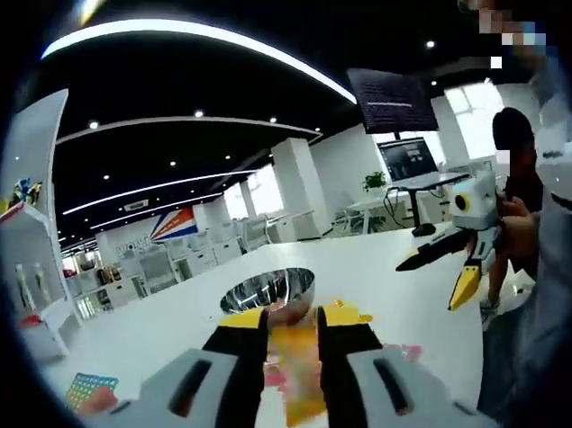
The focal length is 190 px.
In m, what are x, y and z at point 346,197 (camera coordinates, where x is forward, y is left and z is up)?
(2.945, -0.968, 0.270)

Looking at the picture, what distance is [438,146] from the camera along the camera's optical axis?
3060 mm

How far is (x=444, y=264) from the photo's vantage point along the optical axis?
0.326m

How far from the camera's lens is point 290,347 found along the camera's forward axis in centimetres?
26.4

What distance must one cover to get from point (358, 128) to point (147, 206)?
7.048 metres

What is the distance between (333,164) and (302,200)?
158.1cm

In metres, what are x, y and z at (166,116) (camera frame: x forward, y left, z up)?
(2.095, 1.758, 1.426)

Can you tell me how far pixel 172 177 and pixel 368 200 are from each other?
4902 millimetres

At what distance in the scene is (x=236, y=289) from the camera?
1.308 ft

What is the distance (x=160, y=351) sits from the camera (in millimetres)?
288

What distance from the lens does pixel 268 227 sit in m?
3.031

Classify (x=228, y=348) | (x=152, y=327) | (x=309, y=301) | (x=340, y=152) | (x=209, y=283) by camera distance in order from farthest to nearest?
(x=340, y=152)
(x=209, y=283)
(x=152, y=327)
(x=309, y=301)
(x=228, y=348)

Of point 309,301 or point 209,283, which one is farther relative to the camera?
point 209,283

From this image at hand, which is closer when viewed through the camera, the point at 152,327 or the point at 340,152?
the point at 152,327

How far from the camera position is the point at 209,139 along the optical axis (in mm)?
3635

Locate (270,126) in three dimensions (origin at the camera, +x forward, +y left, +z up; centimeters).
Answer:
(396.6, 35.7, 198.0)

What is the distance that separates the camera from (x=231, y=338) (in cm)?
7.2

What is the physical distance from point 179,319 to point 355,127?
5.328 metres

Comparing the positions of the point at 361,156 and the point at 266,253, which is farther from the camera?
the point at 361,156

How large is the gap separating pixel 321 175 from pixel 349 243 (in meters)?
4.867

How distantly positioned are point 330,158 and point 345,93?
8.445 feet

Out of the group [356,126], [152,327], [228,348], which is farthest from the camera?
[356,126]

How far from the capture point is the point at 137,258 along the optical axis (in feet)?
5.255
